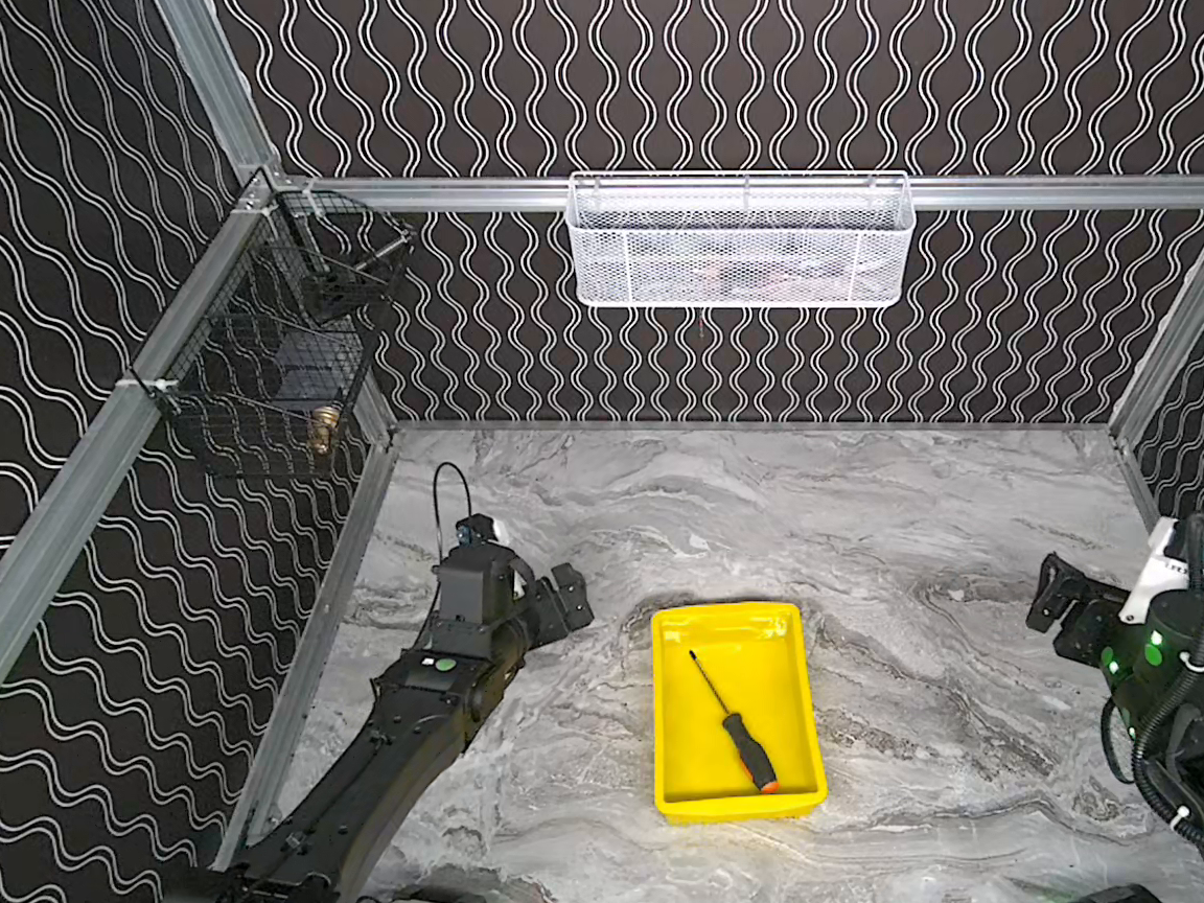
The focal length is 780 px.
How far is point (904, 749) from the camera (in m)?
0.909
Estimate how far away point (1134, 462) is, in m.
1.256
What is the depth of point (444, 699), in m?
0.588
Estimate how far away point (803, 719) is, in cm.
85.9
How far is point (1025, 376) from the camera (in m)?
1.200
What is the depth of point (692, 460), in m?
1.188
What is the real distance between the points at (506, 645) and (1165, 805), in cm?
52.8
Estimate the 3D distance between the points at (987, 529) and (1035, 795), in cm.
38.0
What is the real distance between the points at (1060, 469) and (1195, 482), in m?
0.175
